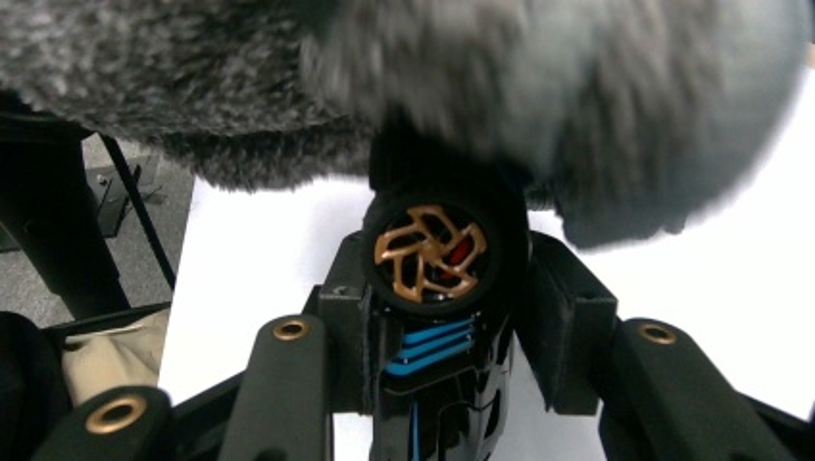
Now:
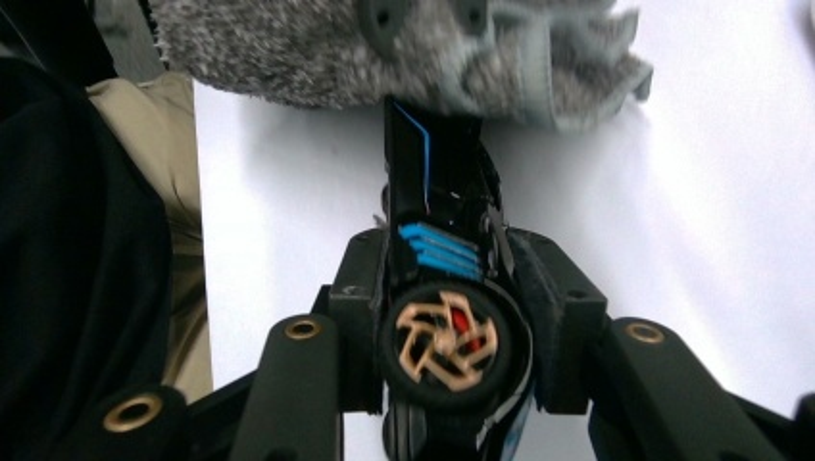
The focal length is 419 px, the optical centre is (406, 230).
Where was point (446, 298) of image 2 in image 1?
moved
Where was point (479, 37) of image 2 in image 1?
moved
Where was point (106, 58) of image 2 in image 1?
[112, 273]
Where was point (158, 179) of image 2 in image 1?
out of view
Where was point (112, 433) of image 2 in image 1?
on the gripper
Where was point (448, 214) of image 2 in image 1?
moved
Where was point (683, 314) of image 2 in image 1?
out of view
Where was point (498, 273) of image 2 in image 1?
moved
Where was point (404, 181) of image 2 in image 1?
moved
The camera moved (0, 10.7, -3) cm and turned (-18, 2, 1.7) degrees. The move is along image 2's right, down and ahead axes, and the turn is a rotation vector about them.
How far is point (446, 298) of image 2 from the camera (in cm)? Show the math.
In image 1: it moved, so can't triangulate
Depth: about 7.6 cm
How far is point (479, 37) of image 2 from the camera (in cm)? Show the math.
In image 1: it moved, so can't triangulate
Depth: about 9.9 cm
